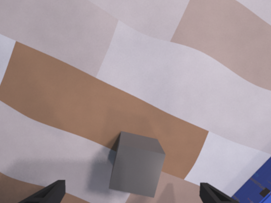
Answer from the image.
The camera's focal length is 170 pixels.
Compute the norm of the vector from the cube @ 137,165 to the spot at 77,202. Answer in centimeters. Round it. approximately 8 centimeters
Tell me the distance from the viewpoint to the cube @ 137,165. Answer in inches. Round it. approximately 4 inches
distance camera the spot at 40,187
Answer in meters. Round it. approximately 0.14 meters
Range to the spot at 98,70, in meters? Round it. approximately 0.13 meters
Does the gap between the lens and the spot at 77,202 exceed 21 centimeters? no
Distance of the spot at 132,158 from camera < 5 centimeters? no
